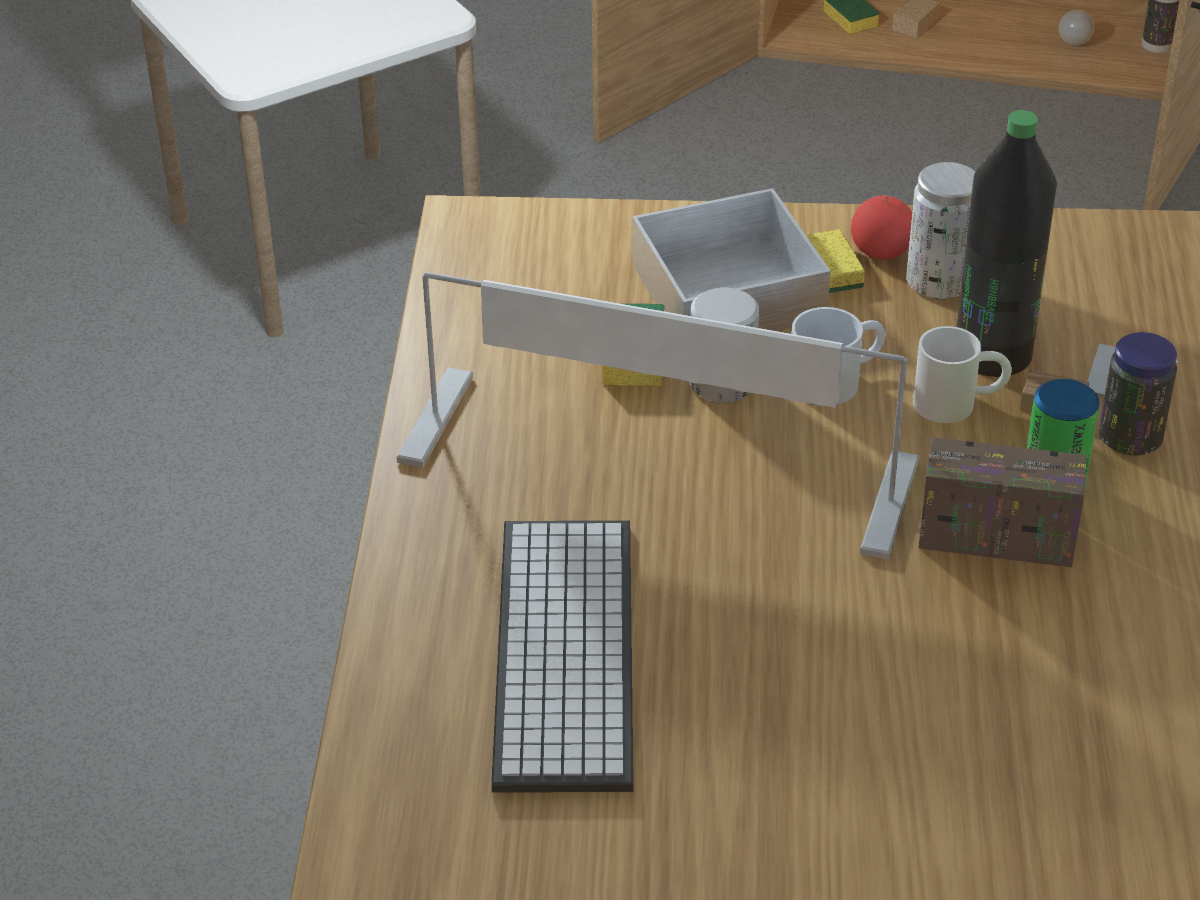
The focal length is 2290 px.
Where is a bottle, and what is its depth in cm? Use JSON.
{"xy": [1008, 246], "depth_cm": 243.8}
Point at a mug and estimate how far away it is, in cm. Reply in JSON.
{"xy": [952, 374], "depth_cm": 244.9}
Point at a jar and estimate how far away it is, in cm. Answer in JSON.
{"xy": [1138, 393], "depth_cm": 238.7}
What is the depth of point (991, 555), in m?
2.33
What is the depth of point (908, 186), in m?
4.07
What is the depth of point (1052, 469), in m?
2.28
